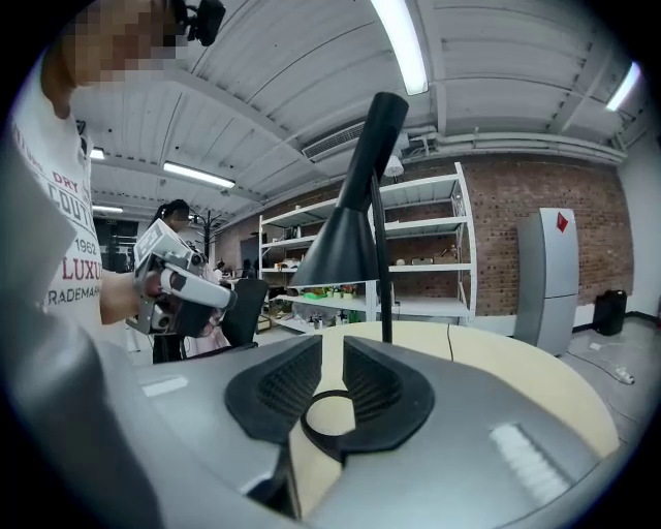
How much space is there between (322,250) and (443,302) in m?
1.84

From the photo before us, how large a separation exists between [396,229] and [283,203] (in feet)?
8.84

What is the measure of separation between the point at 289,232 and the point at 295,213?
940 mm

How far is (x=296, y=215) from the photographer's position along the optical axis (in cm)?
224.8

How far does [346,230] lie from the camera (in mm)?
176

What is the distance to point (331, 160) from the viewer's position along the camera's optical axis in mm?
1998

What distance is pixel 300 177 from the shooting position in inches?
113.72

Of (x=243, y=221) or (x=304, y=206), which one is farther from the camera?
(x=243, y=221)

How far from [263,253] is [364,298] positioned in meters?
1.93

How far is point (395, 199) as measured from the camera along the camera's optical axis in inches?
69.79

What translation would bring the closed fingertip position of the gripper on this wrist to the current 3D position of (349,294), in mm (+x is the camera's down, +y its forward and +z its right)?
(378, 1875, 199)

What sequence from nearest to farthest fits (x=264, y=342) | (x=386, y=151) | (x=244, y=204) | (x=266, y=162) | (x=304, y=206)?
(x=386, y=151) → (x=264, y=342) → (x=266, y=162) → (x=304, y=206) → (x=244, y=204)

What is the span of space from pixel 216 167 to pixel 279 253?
2060mm

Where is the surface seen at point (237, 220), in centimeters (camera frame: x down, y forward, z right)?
(-130.3, 437.5, -309.4)

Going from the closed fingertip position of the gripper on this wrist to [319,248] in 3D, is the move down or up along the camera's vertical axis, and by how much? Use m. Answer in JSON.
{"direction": "up", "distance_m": 0.069}

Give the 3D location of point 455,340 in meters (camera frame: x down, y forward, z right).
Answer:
(0.312, 0.486, 0.479)

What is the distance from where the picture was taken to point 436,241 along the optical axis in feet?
5.72

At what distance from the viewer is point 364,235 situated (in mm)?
180

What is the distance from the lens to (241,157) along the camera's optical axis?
2054mm

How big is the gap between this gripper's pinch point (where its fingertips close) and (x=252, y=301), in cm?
88.1

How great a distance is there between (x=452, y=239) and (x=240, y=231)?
5189 mm

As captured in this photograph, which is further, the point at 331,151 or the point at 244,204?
the point at 244,204

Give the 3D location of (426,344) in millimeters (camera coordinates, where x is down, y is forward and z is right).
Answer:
(320, 509, 351)

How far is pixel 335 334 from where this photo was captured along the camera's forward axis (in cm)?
65.8

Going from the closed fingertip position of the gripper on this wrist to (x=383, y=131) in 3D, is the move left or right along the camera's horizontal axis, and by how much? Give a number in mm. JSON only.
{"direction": "right", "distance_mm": 59}

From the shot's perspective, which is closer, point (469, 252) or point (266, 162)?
point (469, 252)

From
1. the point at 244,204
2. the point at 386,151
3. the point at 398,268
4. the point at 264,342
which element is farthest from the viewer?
the point at 244,204
